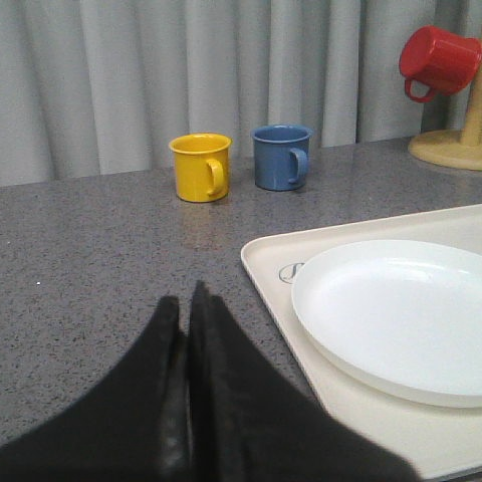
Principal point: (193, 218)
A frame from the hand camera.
Query: xyz of the red mug relative to the camera, in centimeters, axes x right, y down, z forward.
Result: (30.6, -19.6, 61.3)
